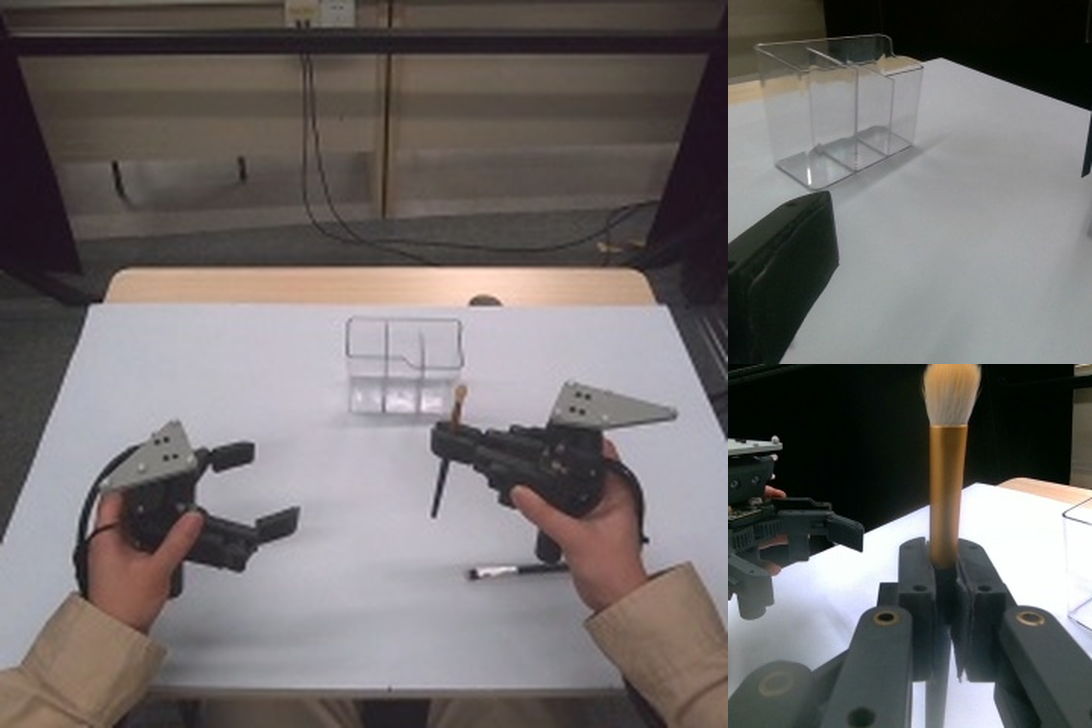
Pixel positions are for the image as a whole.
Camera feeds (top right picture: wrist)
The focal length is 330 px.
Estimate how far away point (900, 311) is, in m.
0.196
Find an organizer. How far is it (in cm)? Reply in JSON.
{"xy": [842, 114], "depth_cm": 25.3}
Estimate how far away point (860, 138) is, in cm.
28.2
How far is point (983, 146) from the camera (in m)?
0.388
